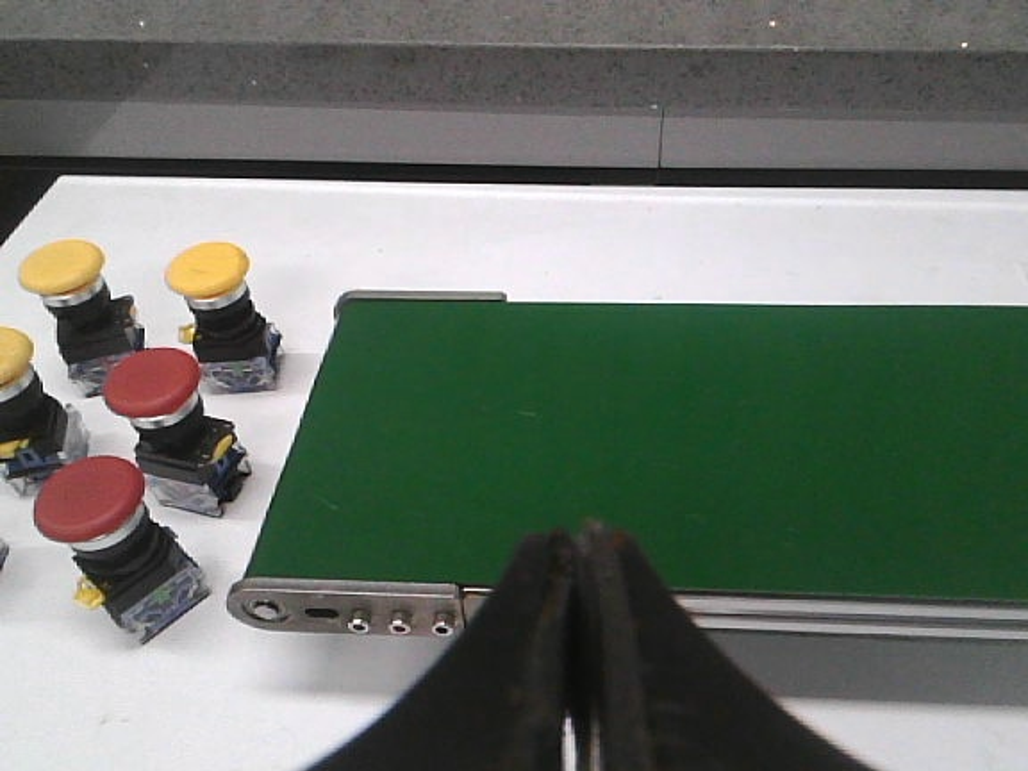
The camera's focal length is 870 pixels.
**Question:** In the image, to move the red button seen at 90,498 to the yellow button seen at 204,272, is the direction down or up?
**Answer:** up

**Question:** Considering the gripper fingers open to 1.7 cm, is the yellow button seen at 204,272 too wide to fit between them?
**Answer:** Yes

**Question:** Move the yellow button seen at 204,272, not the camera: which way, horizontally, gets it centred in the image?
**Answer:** right

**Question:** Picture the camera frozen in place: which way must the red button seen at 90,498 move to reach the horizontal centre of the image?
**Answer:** right

